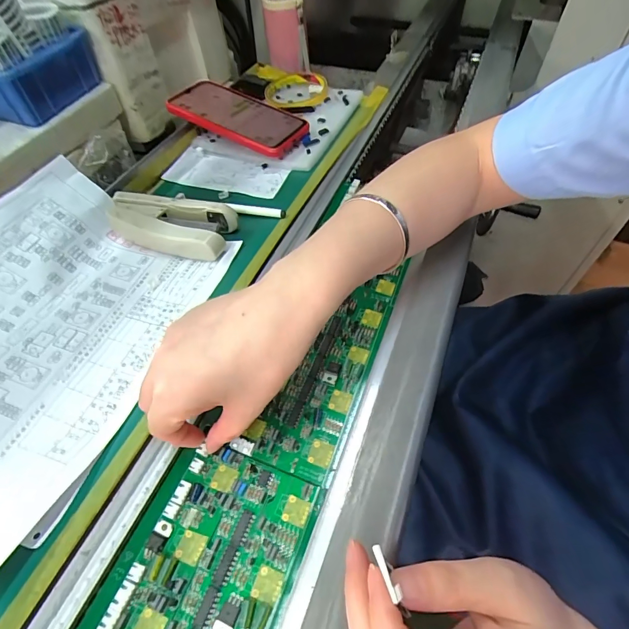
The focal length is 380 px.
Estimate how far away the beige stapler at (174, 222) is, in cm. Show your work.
Edges: (111, 212), (237, 229)
True size across the line of sight ≈ 11.7 cm
Size in the image = sqrt((237 - 111)^2 + (229 - 212)^2) = 127 px
Depth = focal length * true size / size in the image = 380 * 11.7 / 127 = 35.0 cm
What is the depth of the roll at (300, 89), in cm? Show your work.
Edges: (264, 92), (328, 89)
True size across the line of sight ≈ 8.5 cm
Size in the image = sqrt((328 - 264)^2 + (92 - 89)^2) = 64 px
Depth = focal length * true size / size in the image = 380 * 8.5 / 64 = 50.5 cm
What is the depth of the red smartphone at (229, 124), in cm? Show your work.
Edges: (177, 93), (297, 143)
True size across the line of sight ≈ 15.6 cm
Size in the image = sqrt((297 - 177)^2 + (143 - 93)^2) = 130 px
Depth = focal length * true size / size in the image = 380 * 15.6 / 130 = 45.6 cm
